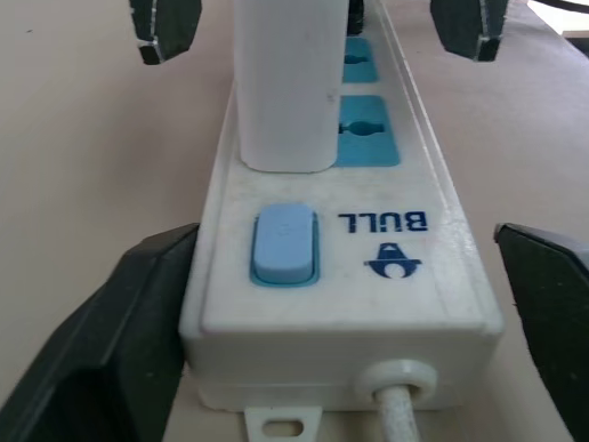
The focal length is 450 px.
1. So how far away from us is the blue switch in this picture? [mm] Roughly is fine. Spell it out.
Eighty-five millimetres
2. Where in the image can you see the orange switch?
Not in this picture
